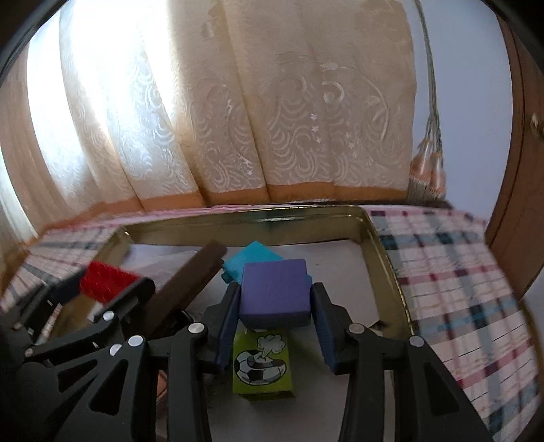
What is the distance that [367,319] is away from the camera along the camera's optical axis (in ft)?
0.439

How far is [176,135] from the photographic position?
24.5cm

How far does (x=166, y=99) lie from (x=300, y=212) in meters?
0.235

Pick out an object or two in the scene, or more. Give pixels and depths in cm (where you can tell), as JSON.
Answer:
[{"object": "green football-print block", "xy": [262, 364], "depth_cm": 9.5}, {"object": "red brick", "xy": [107, 281], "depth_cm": 10.4}, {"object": "purple block", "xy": [275, 294], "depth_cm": 10.9}, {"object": "teal brick", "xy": [253, 257]}, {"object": "dark brown wooden bar", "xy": [190, 282], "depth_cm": 13.0}]

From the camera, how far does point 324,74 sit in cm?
17.2

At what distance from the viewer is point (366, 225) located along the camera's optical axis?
0.536 feet

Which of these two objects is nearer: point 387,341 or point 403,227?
point 387,341

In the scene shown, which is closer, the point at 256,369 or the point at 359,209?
the point at 256,369

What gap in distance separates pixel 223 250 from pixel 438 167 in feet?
1.131

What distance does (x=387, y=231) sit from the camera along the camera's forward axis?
21.9 cm

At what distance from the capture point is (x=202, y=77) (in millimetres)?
186

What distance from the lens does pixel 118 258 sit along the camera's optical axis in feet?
0.701

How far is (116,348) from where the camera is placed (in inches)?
2.14

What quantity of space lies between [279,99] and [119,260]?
0.278m

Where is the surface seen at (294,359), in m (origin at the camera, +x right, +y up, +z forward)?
(0.013, -0.082, 0.120)

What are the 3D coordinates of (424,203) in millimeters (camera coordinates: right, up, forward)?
(226, 46, 253)

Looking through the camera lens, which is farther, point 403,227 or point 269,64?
point 403,227

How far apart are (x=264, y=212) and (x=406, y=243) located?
0.519ft
